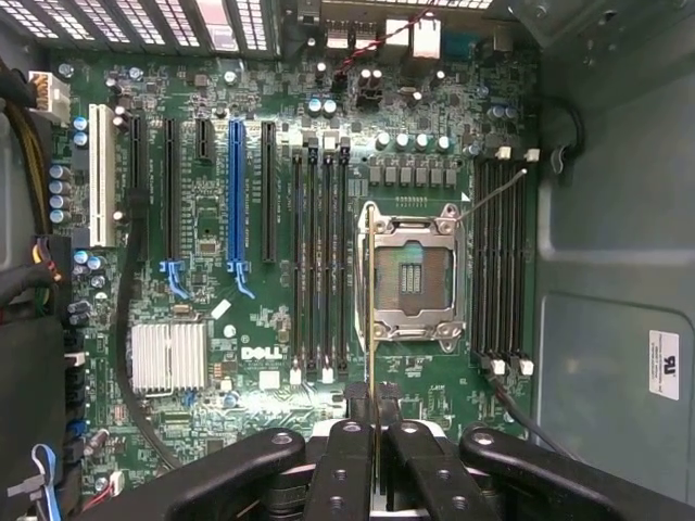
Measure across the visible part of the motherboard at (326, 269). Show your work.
Physical size ~ 29.9 cm
Edges: (72, 273), (528, 267)
Size in the image = sqrt((528 - 72)**2 + (273 - 267)**2) = 456 px
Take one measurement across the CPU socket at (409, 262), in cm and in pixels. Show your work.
Physical size ~ 8.5 cm
Edges: (408, 341), (411, 216)
Size in the image = sqrt((411 - 408)**2 + (341 - 216)**2) = 125 px
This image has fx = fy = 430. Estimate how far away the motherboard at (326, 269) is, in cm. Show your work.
Depth = focal length * physical size / size in the image = 430 * 29.9 / 456 = 28.2 cm
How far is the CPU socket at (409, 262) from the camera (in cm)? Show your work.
Depth = focal length * physical size / size in the image = 430 * 8.5 / 125 = 29.2 cm
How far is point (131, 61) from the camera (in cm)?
27.0
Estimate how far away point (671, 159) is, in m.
0.20
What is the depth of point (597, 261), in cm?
24.6
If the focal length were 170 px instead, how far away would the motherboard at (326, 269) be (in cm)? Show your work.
Depth = focal length * physical size / size in the image = 170 * 29.9 / 456 = 11.1 cm
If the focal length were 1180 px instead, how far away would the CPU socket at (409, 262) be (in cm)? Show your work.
Depth = focal length * physical size / size in the image = 1180 * 8.5 / 125 = 80.2 cm
